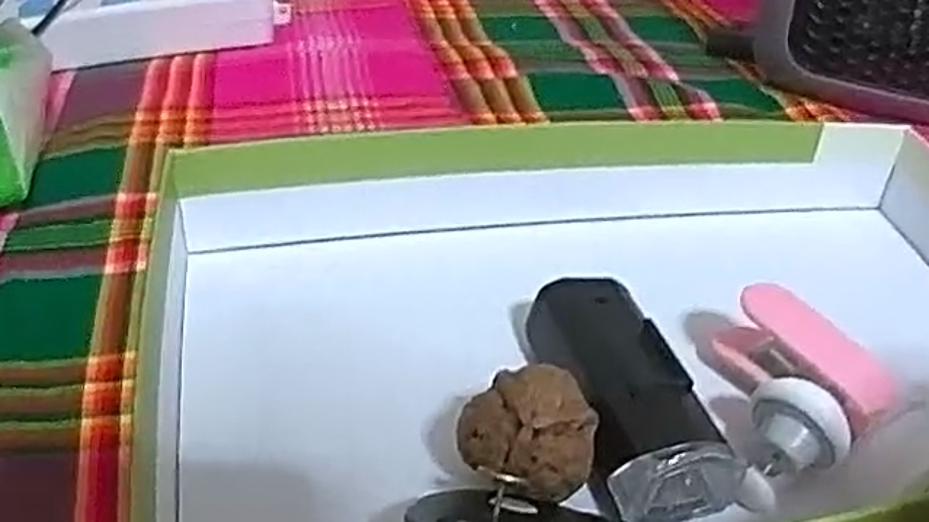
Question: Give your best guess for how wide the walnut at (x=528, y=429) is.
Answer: about 2.7 centimeters

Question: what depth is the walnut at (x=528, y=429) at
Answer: about 17.3 centimeters

